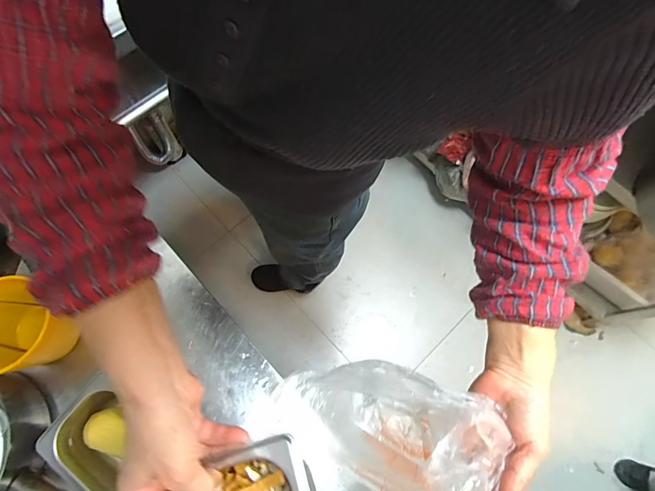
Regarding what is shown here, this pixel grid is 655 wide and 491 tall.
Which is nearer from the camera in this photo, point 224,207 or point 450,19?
point 450,19

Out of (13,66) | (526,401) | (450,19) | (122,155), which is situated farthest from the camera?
(526,401)

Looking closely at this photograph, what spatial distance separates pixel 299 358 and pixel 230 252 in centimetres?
47.1

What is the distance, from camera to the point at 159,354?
27.6 cm

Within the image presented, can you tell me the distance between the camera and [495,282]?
377 mm

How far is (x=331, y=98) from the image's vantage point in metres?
0.245

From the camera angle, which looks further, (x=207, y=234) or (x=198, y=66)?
(x=207, y=234)

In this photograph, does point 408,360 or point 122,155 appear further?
point 408,360

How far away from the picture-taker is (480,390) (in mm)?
395

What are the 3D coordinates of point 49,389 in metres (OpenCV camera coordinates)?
(-0.370, 0.191, 0.483)

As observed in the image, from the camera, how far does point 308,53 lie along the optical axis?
22.3 cm

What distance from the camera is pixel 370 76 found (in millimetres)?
223

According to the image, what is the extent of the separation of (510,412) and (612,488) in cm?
129.9

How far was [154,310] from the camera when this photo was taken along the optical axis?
0.946ft

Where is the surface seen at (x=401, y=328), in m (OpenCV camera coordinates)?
(0.258, 0.294, 1.345)

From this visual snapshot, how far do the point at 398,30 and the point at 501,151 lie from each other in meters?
0.167

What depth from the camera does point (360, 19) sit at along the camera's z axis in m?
0.197

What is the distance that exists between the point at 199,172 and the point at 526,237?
1271mm

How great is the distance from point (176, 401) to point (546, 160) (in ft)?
1.080

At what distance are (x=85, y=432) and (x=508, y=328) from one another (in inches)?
19.04

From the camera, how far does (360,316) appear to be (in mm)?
1354

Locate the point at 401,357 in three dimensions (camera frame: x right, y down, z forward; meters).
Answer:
(0.248, 0.380, 1.294)

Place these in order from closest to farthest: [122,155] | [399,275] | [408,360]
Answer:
[122,155], [408,360], [399,275]
